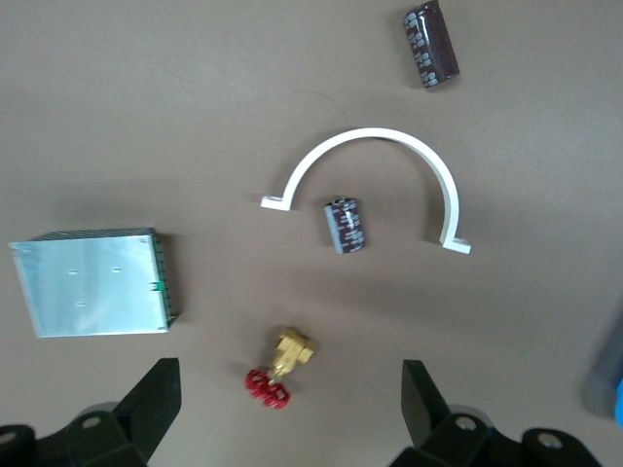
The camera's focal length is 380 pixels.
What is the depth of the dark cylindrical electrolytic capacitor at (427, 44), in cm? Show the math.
Real span ≈ 2.8 cm
Edges: (413, 49), (448, 38)
Span in the image = sqrt((448 - 413)^2 + (49 - 38)^2) = 37 px
Depth = focal length * real span / span in the image = 380 * 2.8 / 37 = 28.8 cm
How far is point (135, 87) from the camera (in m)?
0.340
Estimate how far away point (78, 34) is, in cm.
32.9
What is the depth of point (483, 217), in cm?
36.7
